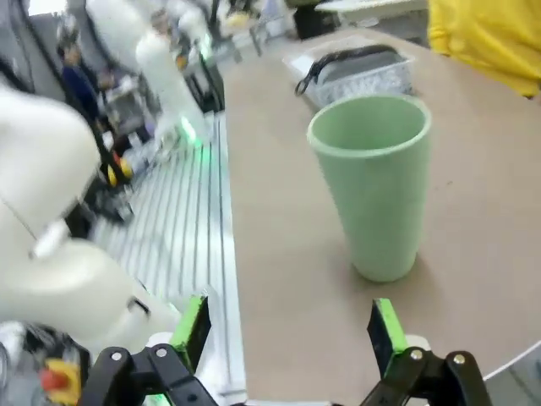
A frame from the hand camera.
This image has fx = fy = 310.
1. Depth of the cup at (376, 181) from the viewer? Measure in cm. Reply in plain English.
I'd say 17.5cm.
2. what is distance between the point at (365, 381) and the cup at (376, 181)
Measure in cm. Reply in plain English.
They're about 15.7cm apart.
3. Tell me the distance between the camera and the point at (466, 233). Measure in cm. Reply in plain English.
I'd estimate 25.5cm.
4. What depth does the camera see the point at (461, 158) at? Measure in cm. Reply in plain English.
The point at (461, 158) sits about 31.8cm away.
